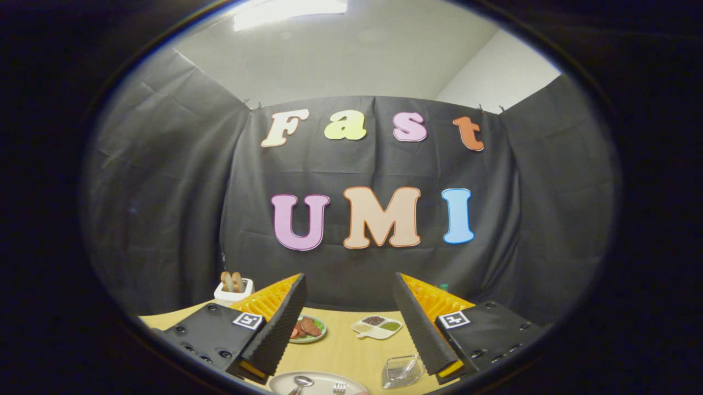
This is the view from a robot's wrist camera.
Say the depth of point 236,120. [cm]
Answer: 100.9
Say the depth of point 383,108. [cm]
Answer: 96.6
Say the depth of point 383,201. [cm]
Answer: 84.1
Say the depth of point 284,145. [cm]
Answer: 96.1
